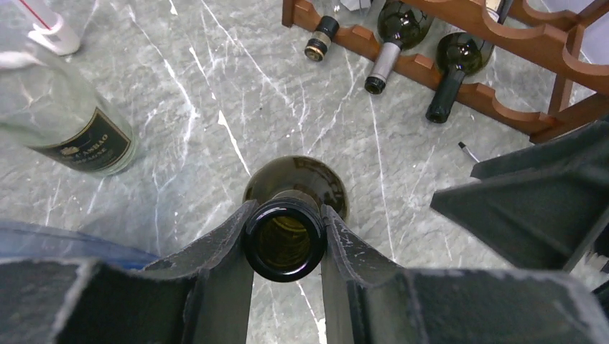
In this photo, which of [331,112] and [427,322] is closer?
[427,322]

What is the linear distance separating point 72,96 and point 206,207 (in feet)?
0.59

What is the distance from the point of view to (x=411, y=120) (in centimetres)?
45.1

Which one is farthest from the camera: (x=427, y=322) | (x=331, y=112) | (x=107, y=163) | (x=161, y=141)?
(x=331, y=112)

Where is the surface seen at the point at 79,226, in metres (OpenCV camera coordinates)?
(-0.265, 0.062, 0.362)

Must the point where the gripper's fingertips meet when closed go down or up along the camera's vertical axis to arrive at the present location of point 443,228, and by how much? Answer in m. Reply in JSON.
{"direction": "down", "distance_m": 0.055}

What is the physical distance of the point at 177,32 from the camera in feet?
1.48

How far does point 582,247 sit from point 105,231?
42.9 cm

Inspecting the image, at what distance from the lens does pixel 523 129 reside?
1.493ft

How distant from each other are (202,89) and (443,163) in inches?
13.91

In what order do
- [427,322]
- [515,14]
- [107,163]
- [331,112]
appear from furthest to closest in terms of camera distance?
[515,14]
[331,112]
[107,163]
[427,322]

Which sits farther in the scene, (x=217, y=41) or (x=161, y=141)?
(x=217, y=41)

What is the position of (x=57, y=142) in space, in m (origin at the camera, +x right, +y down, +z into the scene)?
(-0.222, -0.028, 0.276)

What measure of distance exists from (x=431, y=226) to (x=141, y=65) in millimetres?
452

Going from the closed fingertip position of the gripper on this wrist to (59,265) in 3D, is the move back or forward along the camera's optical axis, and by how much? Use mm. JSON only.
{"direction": "back", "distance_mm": 116}

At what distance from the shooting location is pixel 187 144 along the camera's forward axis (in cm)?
40.4

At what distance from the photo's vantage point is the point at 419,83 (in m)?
0.47

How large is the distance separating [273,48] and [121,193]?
0.947ft

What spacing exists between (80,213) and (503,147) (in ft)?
1.89

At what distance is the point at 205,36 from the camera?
0.45m

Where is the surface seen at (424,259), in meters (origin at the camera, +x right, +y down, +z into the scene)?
(0.155, 0.110, 0.396)

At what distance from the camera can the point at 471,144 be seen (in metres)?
0.45

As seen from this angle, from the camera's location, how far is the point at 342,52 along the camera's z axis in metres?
0.47

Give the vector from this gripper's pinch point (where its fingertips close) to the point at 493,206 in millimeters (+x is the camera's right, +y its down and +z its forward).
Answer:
(119, 2, 33)

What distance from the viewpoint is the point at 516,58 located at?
19.88 inches

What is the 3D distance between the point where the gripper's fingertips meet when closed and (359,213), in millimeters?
268

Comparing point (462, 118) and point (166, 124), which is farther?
point (462, 118)
